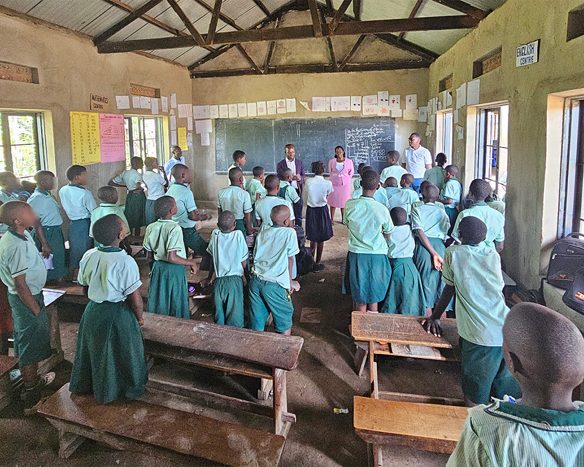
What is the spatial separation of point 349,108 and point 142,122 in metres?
3.63

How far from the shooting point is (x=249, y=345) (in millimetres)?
2404

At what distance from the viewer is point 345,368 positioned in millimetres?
3119

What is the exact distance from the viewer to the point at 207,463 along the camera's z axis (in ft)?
6.57

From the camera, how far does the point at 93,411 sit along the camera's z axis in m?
2.21

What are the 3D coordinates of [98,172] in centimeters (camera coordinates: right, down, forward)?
(-257, -82, 583)

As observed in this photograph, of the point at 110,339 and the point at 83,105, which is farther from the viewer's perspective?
the point at 83,105

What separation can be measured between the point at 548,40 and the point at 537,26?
26 centimetres

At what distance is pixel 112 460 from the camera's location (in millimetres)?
2260

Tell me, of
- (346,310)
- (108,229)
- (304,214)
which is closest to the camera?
(108,229)

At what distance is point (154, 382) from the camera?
8.98ft

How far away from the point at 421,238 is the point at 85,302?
2.95 meters

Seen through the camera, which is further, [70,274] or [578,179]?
[70,274]

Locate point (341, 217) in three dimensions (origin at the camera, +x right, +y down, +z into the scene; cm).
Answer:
(91, -30, 809)

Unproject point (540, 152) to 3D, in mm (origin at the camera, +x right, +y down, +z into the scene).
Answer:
(1873, -607, 3299)

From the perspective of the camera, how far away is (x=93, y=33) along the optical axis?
5.51 meters

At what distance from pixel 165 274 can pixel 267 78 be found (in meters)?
6.04

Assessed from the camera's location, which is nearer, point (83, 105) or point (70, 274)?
point (70, 274)

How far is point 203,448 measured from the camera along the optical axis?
1.99 m

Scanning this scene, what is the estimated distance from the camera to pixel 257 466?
6.23 feet

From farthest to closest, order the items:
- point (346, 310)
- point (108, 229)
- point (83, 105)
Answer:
point (83, 105) → point (346, 310) → point (108, 229)

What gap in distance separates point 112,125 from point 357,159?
4.27 metres

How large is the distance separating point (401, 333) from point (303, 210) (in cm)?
630
